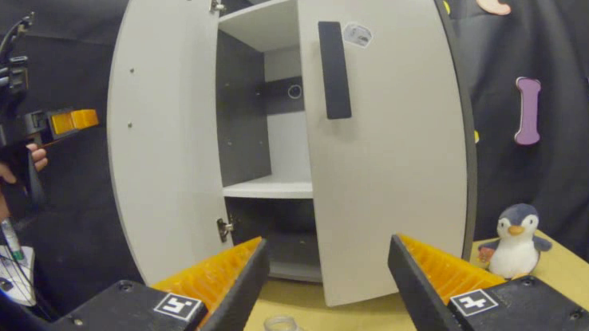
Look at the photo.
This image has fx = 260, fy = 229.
[request] From where this photo was taken, how far away is the penguin plush seen at (515, 240) in cm? Reply in plain English.
[reply] In this image, the depth of the penguin plush seen at (515, 240) is roughly 36.6 cm.
